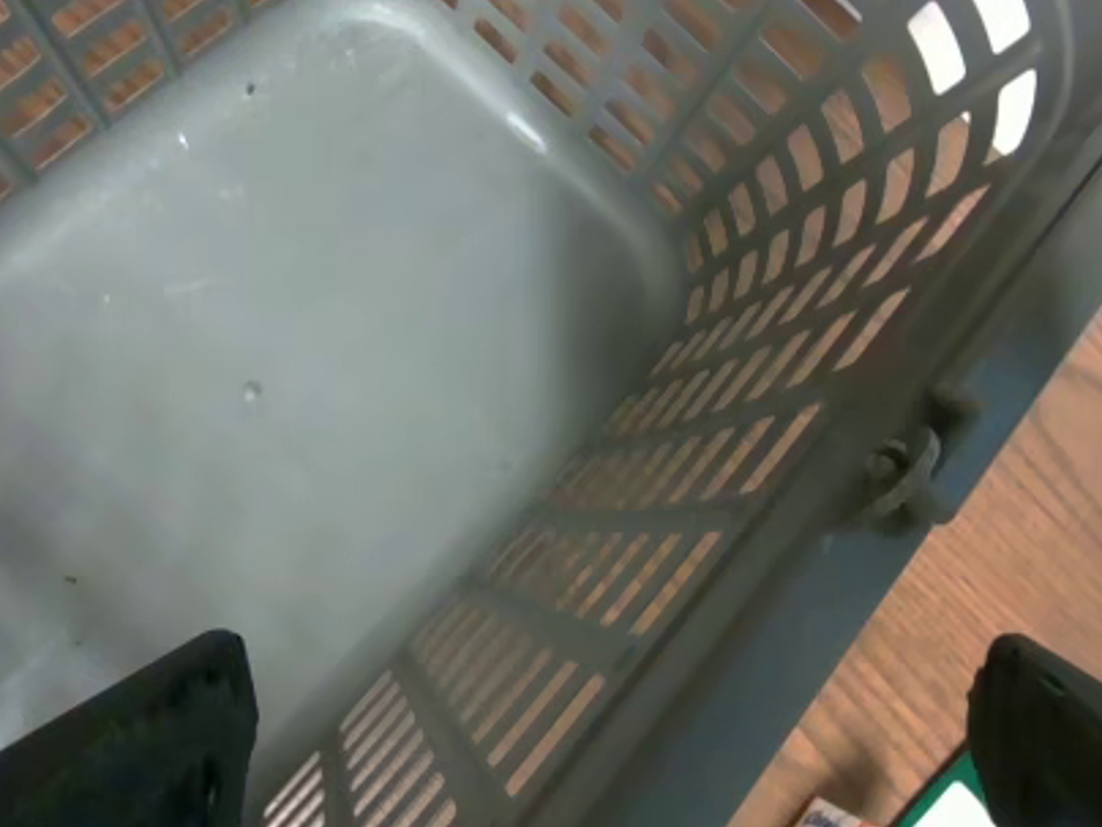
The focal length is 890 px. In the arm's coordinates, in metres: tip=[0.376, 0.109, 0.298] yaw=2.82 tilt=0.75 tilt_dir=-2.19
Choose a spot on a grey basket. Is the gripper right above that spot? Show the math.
Grey basket: at (475, 367)
Going straight down, the gripper lands at: (421, 622)
Offset right in the picture ~ 0.017 m
Offset up in the picture ~ 0.107 m
Picture right, in the arm's axes = (cos(yaw), sin(yaw)) = (cos(2.82), sin(2.82)) = (-0.949, 0.316)
Picture up, in the arm's axes = (-sin(yaw), cos(yaw)) = (-0.316, -0.949)
Move = offset right * picture right + offset up * picture up = 0.017 * (-0.949, 0.316) + 0.107 * (-0.316, -0.949) = (-0.050, -0.096) m
Target = tip + move = (0.376, 0.109) + (-0.050, -0.096) = (0.326, 0.013) m
Length of the move = sqrt((-0.050)**2 + (-0.096)**2) = 0.108 m
Lined up (within 0.02 m)? 0.108 >= 0.02, so no
